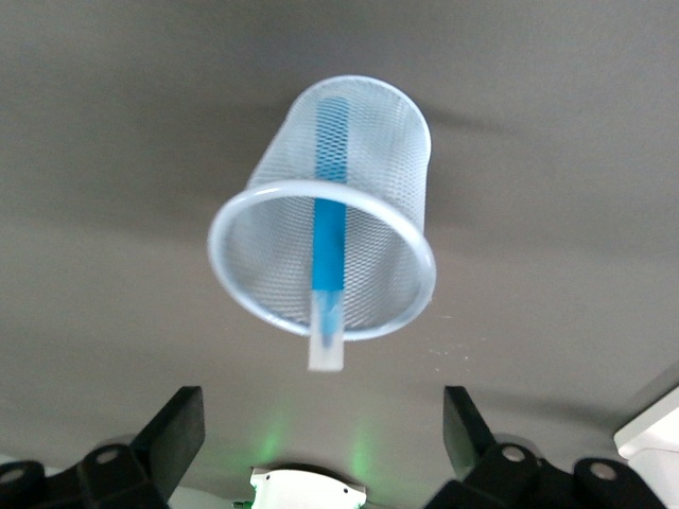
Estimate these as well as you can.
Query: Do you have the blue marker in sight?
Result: Yes
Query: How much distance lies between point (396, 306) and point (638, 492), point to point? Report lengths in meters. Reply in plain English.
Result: Straight line: 0.108 meters.
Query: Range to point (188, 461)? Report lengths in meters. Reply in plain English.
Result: It's 0.134 meters away.
